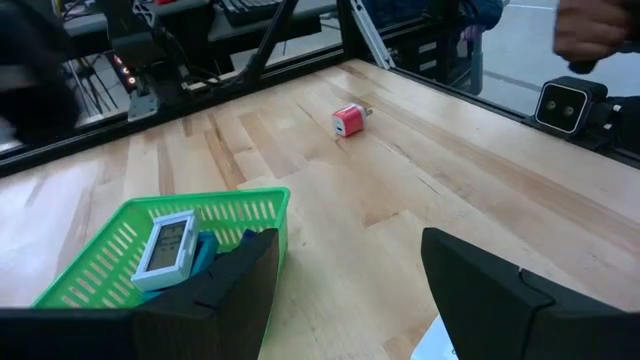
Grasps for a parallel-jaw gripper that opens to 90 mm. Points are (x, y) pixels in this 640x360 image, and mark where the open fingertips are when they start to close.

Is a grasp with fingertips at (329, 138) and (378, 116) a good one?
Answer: Yes

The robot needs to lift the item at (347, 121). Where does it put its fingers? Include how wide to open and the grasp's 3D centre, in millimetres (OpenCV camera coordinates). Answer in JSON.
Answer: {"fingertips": [[323, 127], [376, 126]], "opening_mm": 70, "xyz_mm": [33, -71, 413]}

